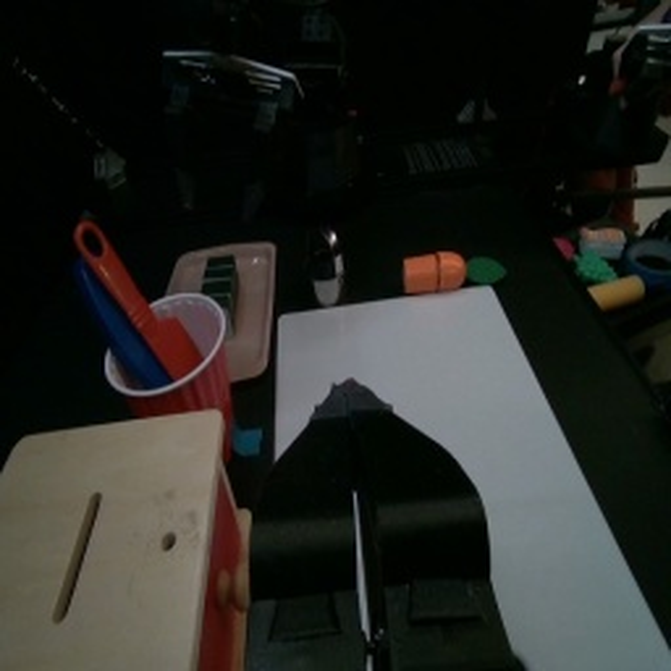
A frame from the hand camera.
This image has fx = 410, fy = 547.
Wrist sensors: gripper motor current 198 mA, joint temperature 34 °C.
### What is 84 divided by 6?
84 divided by 6 is 14.

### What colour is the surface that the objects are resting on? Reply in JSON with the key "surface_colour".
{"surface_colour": "black"}

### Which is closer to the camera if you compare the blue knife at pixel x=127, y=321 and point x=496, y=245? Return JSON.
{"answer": "blue knife at pixel x=127, y=321"}

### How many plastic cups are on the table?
Just one

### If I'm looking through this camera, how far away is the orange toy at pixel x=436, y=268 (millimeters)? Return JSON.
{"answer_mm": 486}

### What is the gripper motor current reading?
The gripper motor current is 198 mA.

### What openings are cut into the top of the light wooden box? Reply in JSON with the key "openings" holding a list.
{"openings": ["long narrow slot", "small round hole"]}

